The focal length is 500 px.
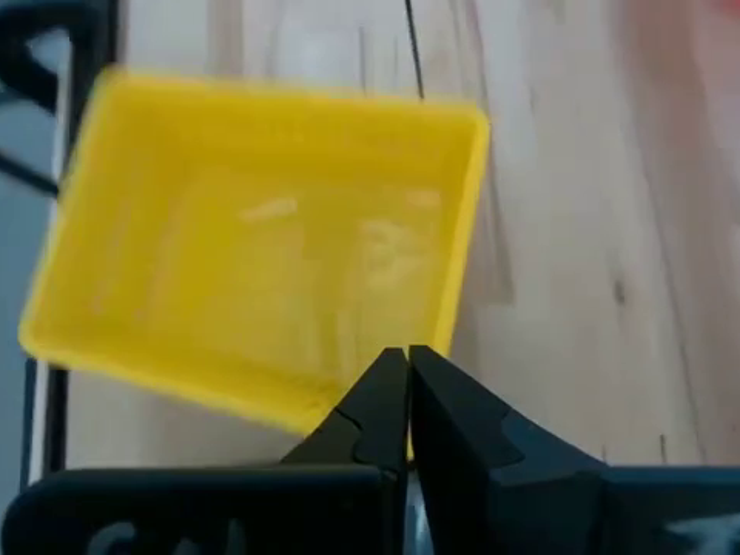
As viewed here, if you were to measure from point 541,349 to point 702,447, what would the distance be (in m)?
0.084

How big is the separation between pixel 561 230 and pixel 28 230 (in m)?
1.513

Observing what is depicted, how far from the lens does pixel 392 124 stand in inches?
6.98

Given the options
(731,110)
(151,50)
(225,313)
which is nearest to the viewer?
(225,313)

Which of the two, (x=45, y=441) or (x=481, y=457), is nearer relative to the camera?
(x=481, y=457)

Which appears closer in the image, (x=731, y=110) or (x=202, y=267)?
(x=202, y=267)

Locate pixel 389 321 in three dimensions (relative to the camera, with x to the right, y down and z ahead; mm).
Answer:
(8, 19, 215)

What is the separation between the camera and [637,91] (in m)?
0.275

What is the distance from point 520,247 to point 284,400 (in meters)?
0.156

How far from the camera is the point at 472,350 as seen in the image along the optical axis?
0.865 feet

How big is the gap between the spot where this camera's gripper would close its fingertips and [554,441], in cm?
4.7

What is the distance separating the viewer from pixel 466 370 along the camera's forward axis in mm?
262

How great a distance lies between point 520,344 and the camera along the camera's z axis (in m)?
0.260

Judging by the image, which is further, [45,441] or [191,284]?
[45,441]

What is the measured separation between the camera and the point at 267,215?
0.771ft

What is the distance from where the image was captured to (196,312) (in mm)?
228

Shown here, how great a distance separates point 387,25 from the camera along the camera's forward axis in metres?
0.311

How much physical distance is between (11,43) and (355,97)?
304mm

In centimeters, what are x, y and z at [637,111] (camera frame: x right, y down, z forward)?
(14.4, -9.0, 27.2)

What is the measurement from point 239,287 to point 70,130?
19.8cm

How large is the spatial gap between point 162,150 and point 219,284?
6.5 centimetres

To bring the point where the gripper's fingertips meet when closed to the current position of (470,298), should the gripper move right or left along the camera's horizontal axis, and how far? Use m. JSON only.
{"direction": "right", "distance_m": 0.046}

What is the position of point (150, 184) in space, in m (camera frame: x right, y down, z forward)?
(-0.098, -0.042, 0.220)

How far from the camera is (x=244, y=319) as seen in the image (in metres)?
0.227

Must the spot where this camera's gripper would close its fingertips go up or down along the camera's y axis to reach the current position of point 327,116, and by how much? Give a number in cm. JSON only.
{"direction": "up", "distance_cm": 7.9}

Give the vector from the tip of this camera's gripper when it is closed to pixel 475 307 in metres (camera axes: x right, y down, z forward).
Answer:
(0.049, -0.004, 0.158)

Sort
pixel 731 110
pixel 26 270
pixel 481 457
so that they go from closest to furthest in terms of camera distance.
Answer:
1. pixel 481 457
2. pixel 731 110
3. pixel 26 270
